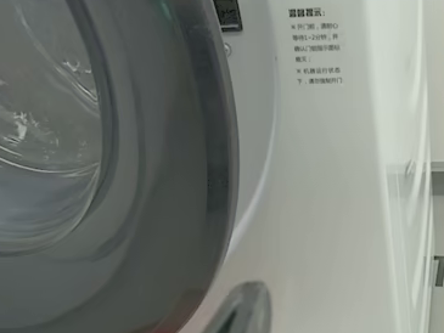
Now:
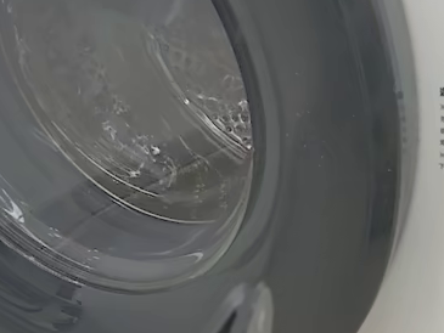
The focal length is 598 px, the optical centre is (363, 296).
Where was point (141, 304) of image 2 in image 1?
[35, 247]
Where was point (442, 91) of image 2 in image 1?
[290, 13]
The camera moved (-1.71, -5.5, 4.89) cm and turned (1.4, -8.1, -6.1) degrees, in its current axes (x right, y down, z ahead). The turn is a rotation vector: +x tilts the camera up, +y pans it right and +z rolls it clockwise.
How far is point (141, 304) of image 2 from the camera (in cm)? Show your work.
Same point in image 1: (35, 247)
Lens distortion: small
Corrected for the turn = (35, 247) rotated by (-1.4, 8.1, 6.1) degrees = (144, 236)
Shift in y = 236 - 304 = -68 px
Pixels from centre = 236 - 296 = -60 px
Depth = (focal length × move down - pixels from centre × move ahead) / shift = (598 × (-5.5) - (-60) × 4.89) / (-68) = (-3289 - (-293.4)) / (-68) = -2995.6 / (-68) = 44.1 cm
